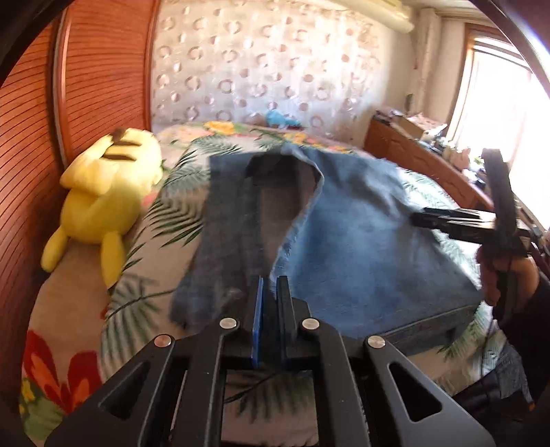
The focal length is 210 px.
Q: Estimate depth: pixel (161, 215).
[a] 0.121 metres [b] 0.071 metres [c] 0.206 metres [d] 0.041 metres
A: [c]
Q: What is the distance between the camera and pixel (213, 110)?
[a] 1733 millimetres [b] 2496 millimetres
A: [a]
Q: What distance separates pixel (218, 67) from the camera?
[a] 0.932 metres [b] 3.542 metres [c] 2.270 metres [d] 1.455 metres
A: [d]
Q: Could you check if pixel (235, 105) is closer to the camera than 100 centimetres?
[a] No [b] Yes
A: [a]
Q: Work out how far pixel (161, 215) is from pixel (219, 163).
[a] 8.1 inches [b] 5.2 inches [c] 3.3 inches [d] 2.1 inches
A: [c]
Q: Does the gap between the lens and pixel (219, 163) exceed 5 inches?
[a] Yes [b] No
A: [a]
